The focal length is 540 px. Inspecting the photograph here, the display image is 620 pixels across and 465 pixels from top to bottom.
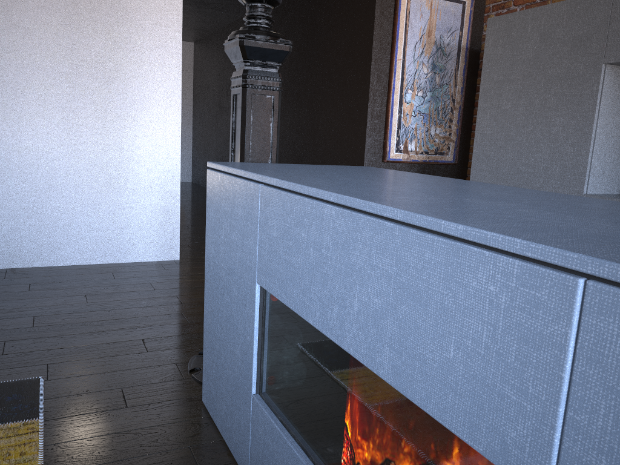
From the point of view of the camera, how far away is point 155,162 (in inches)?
146

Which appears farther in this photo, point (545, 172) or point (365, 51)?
point (365, 51)

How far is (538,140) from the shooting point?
3348 millimetres

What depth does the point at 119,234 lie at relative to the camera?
369 cm

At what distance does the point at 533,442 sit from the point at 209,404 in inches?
53.8

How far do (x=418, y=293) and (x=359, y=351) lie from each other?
0.64 feet

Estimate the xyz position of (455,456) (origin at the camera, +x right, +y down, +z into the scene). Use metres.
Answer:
(0.19, 0.29, 0.72)

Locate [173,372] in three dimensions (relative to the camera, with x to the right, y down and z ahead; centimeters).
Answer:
(-54, 53, 211)

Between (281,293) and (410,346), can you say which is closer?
(410,346)

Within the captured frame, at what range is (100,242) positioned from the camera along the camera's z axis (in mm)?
3649

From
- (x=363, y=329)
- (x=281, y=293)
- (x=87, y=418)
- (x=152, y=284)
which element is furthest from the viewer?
(x=152, y=284)

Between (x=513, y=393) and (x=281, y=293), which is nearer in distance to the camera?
(x=513, y=393)

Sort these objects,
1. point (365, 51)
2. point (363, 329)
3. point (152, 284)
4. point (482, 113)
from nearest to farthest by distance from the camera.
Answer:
point (363, 329) < point (152, 284) < point (482, 113) < point (365, 51)

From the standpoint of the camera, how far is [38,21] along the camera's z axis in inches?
128

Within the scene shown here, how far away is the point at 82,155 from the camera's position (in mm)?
3496

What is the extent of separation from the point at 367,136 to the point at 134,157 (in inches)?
73.0

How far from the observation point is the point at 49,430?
1658 mm

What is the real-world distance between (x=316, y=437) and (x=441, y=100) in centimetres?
398

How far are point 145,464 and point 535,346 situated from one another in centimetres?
129

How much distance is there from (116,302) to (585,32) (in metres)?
3.01

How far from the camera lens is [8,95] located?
128 inches

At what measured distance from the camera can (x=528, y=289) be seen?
0.58 m

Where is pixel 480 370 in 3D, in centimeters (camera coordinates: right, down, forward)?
(20, 16, 65)
